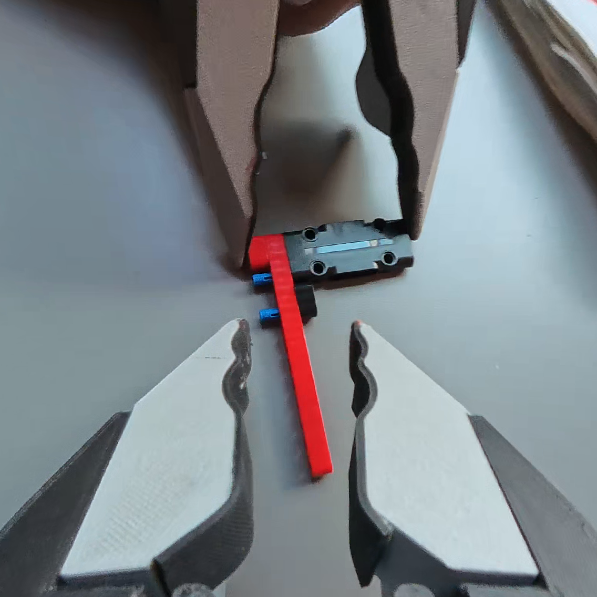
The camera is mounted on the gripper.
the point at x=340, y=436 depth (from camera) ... 0.165 m
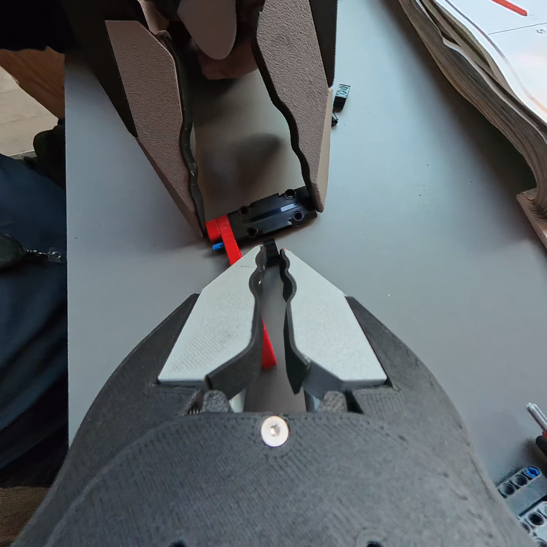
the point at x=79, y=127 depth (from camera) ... 0.181 m
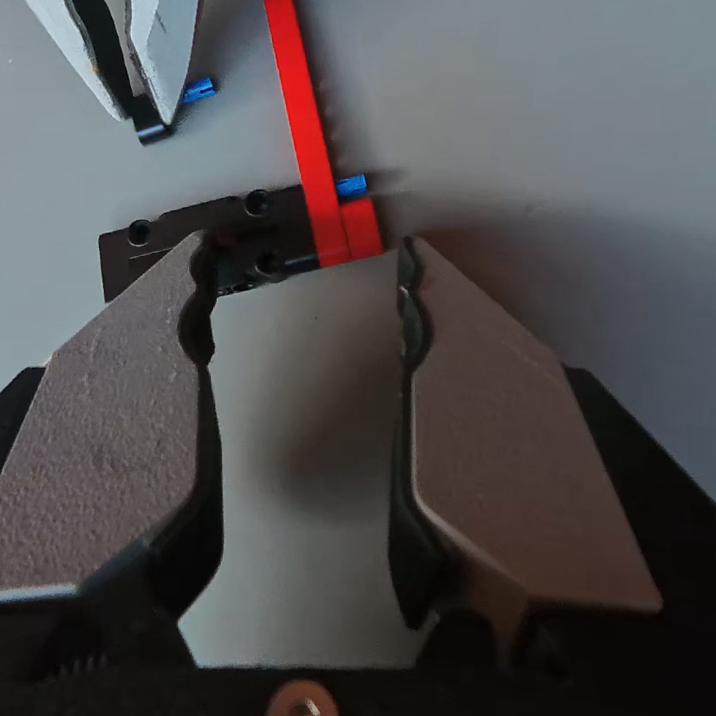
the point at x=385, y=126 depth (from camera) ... 0.160 m
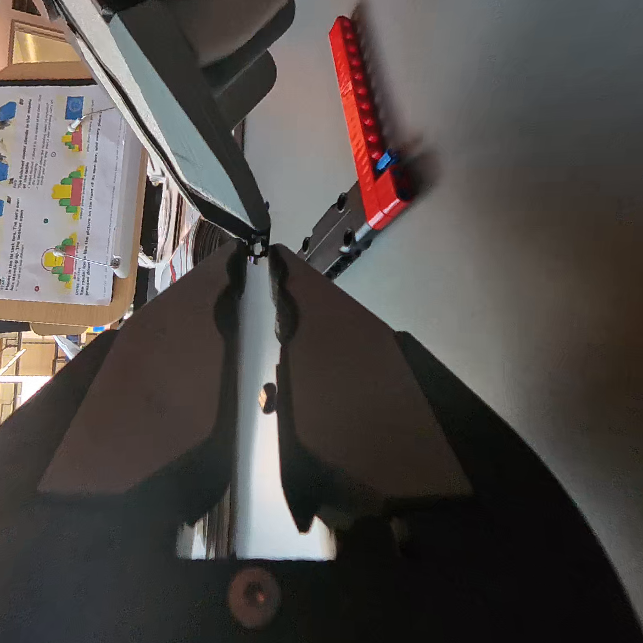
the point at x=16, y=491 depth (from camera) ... 0.061 m
